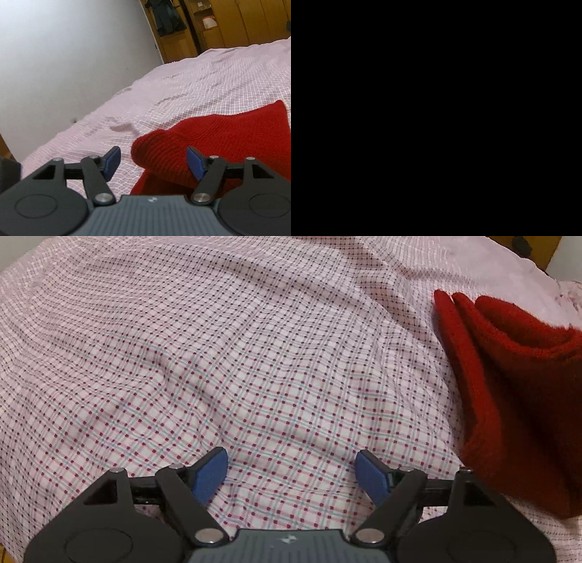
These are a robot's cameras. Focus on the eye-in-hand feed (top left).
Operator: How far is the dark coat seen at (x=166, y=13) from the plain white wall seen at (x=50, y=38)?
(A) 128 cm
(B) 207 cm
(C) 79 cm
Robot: (B)
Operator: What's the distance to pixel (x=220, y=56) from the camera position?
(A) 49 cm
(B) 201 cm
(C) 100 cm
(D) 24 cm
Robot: (C)
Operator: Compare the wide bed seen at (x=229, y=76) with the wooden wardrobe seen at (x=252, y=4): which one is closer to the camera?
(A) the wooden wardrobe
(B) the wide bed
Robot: (B)
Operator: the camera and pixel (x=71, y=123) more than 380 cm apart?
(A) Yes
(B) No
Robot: (B)
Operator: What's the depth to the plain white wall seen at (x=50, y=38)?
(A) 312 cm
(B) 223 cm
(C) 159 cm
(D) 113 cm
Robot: (C)
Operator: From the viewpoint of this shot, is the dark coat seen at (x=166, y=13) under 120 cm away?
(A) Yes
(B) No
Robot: (B)
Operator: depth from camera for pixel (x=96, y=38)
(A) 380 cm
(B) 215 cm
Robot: (B)
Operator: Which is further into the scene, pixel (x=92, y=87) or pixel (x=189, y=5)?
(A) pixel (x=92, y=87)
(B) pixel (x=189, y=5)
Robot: (B)
